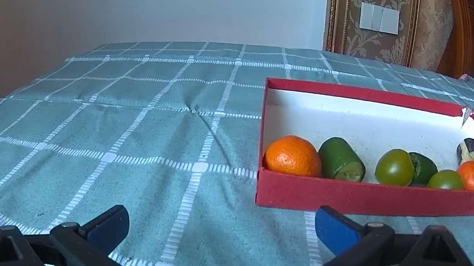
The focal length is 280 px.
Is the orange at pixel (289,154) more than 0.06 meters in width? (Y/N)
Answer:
N
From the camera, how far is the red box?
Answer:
0.332 meters
